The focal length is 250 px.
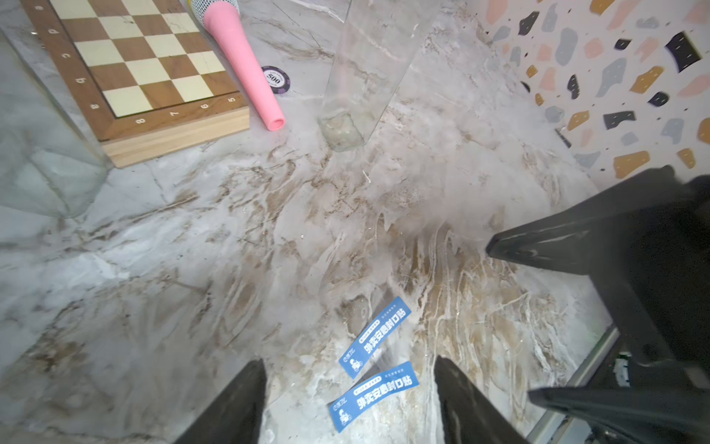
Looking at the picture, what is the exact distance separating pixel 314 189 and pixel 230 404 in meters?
0.218

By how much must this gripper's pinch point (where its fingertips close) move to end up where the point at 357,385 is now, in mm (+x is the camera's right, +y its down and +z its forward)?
(6, 74, 119)

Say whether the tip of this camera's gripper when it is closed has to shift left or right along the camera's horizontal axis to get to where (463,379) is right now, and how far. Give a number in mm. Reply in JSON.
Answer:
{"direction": "right", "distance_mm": 37}

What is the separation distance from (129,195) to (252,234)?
100 millimetres

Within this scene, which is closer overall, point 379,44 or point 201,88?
point 379,44

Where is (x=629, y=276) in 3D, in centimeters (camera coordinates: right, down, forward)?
(15.4, 2.3, 13.6)

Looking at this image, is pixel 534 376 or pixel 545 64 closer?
pixel 534 376

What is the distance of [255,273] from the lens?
219mm

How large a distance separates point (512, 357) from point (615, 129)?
0.510 metres

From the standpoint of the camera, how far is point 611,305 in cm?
14.3

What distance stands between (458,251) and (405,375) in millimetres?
161

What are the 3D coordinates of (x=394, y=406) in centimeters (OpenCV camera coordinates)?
(3.9, 14.5, 22.0)

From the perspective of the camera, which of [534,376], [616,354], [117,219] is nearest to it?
[117,219]

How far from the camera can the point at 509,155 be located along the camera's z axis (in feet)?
1.415

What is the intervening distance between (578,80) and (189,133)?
28.02 inches

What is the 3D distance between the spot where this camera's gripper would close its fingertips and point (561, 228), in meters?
0.120

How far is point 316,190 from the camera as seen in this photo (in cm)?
27.1

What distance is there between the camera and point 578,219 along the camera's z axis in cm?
12.1

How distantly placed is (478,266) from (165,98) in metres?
0.370

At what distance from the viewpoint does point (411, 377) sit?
211mm

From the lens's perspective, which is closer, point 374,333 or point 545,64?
point 374,333

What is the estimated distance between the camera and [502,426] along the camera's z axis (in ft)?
0.205

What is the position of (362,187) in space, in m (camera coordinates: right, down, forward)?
(0.015, -0.049, 0.295)

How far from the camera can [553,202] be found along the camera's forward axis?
42.7 cm

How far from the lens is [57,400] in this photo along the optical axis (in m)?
0.153

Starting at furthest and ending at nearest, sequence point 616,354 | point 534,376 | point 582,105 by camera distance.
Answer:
1. point 582,105
2. point 616,354
3. point 534,376

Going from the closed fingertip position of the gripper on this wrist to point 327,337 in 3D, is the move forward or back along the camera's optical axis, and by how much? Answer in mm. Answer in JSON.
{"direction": "forward", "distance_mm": 125}
